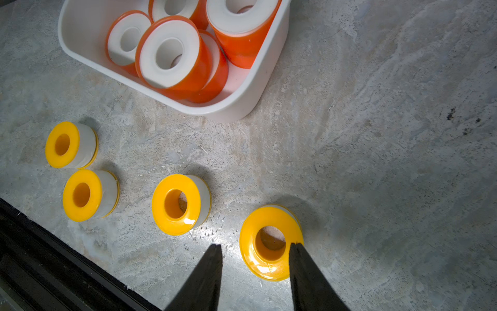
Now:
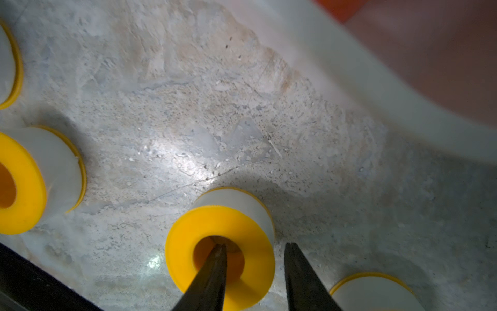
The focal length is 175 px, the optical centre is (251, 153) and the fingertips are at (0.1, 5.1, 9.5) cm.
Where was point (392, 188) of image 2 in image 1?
[260, 153]
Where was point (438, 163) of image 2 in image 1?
[276, 135]
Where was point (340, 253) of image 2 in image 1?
[246, 197]
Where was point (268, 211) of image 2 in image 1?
[205, 183]
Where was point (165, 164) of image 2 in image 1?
[156, 173]
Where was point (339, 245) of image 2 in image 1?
[244, 192]
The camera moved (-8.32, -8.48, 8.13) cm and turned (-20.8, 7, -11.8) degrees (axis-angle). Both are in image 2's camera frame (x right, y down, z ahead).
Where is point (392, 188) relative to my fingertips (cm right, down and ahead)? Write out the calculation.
Match in image 1: (260, 153)
Lens distortion: small
Corrected for the turn = (260, 153) rotated by (20.8, -7, 11.8) degrees = (245, 87)
Shift in x = 245 - 392 = -147 px
Pixels from centre = 245 - 251 = -6 px
Depth = (focal length * move right - pixels from centre * move ahead) / shift = (175 * (-8.32) - (-6) * 8.13) / (-147) = (-1456 - (-48.78)) / (-147) = -1407.22 / (-147) = 9.6 cm
Right of the camera = (x - centre x) * depth / focal length = (392 - 251) * 9.6 / 175 = 7.7 cm
Down from the camera = (y - centre y) * depth / focal length = (188 - 153) * 9.6 / 175 = 1.9 cm
From the fingertips = (right, down, depth) - fingertips = (7.7, 1.9, 9.6) - (0.1, 5.1, 9.5) = (7.6, -3.2, 0.1) cm
Between the fingers? no
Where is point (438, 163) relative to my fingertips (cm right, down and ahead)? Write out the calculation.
Match in image 1: (276, 135)
Lens distortion: small
Corrected for the turn = (276, 135) rotated by (20.8, -7, 11.8) degrees = (266, 70)
Shift in x = 266 - 438 = -172 px
Pixels from centre = 266 - 251 = 15 px
Depth = (focal length * move right - pixels from centre * move ahead) / shift = (175 * (-8.32) - 15 * 8.13) / (-172) = (-1456 - 121.95) / (-172) = -1577.95 / (-172) = 9.2 cm
Right of the camera = (x - centre x) * depth / focal length = (438 - 251) * 9.2 / 175 = 9.8 cm
Down from the camera = (y - centre y) * depth / focal length = (163 - 153) * 9.2 / 175 = 0.5 cm
From the fingertips = (right, down, depth) - fingertips = (9.8, 0.5, 9.2) - (0.1, 5.1, 9.5) = (9.7, -4.6, -0.3) cm
Between the fingers? no
